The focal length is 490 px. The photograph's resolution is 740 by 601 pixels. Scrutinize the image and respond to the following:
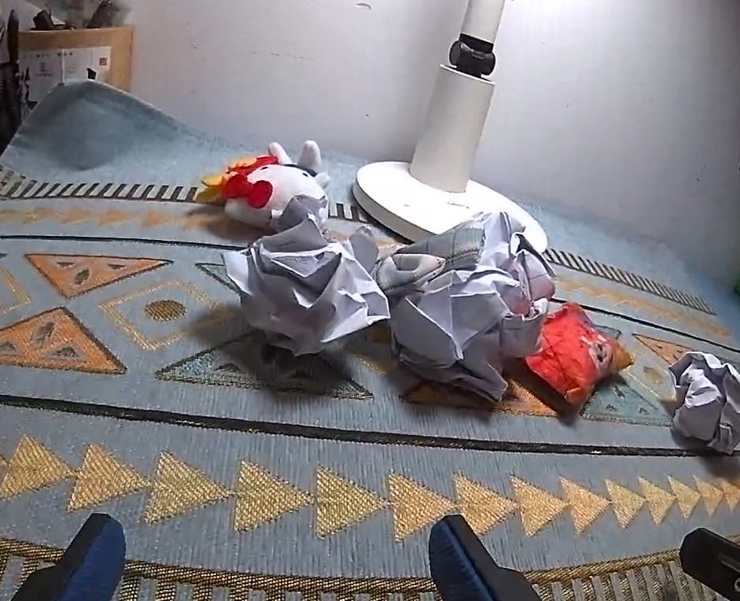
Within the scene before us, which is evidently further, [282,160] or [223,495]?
[282,160]

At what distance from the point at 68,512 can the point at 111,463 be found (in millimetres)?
23

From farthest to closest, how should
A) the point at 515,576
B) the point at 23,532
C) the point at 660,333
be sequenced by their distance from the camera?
1. the point at 660,333
2. the point at 23,532
3. the point at 515,576

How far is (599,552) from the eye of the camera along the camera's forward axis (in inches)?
6.27

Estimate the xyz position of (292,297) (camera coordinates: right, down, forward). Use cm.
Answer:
(-2.9, -0.1, 17.9)

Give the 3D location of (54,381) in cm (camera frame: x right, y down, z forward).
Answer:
(-12.1, 2.8, 15.6)

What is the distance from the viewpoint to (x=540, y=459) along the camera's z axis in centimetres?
19.3

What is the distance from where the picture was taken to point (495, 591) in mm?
78

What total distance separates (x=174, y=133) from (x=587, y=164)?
40.5 centimetres

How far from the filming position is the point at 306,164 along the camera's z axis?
0.322 meters

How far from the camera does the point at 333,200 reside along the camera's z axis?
358 millimetres

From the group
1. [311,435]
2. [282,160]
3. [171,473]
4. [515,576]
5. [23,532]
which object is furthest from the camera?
[282,160]

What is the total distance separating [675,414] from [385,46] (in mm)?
356

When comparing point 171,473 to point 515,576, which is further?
point 171,473

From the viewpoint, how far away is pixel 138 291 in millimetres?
215

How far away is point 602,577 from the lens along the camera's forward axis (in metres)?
0.150

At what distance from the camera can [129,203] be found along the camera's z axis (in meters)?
0.290

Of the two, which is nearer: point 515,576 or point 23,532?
point 515,576

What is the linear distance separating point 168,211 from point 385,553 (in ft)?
0.806

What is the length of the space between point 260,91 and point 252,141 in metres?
0.047

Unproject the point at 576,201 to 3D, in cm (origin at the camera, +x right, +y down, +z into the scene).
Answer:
(22.8, -11.5, 49.4)

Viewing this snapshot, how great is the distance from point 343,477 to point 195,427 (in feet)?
0.183

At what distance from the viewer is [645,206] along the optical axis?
505 millimetres
